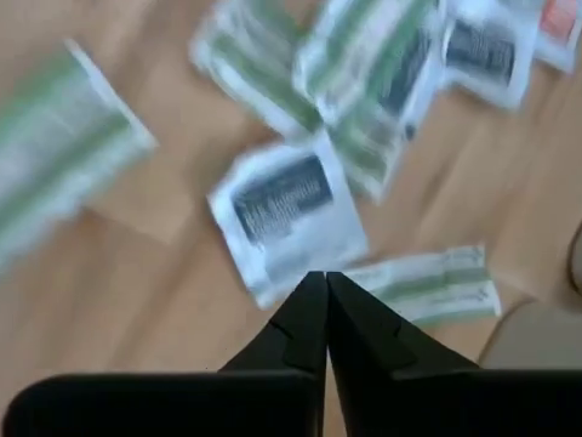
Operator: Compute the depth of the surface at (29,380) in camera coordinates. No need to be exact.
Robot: about 13cm
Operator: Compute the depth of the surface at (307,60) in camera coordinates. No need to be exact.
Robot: about 14cm
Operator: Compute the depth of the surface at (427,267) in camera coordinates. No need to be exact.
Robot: about 18cm
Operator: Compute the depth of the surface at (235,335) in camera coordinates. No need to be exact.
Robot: about 15cm
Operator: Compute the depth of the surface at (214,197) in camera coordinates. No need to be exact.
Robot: about 14cm
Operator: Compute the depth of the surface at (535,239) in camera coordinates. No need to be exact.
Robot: about 20cm
